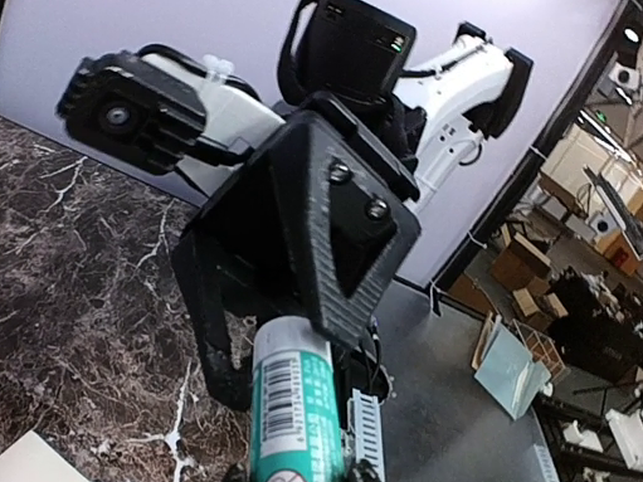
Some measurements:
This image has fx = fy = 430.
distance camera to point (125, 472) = 30.3cm
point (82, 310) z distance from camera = 41.2cm
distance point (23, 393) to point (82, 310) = 12.6cm
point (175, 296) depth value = 50.8cm
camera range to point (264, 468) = 8.5cm
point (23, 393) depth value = 30.2cm
